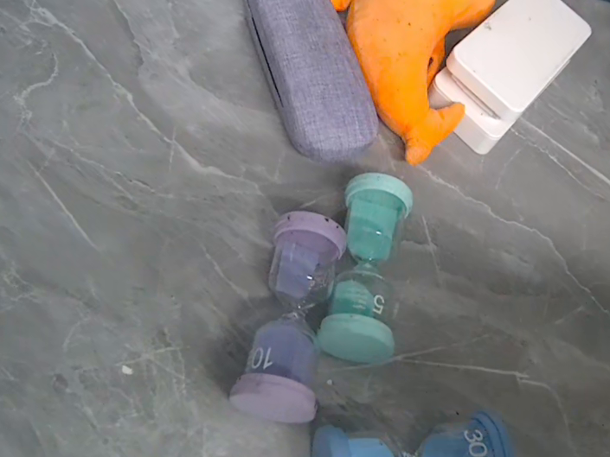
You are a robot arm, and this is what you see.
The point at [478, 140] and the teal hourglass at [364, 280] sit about 149 millimetres from each other.
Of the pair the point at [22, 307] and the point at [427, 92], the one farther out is the point at [427, 92].
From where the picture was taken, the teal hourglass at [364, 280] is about 355 millimetres away.
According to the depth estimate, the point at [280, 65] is 387 millimetres from the camera.
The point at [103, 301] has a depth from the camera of 331 millimetres.
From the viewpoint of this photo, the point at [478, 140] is 425 millimetres away.
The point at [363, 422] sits 332 millimetres from the camera.
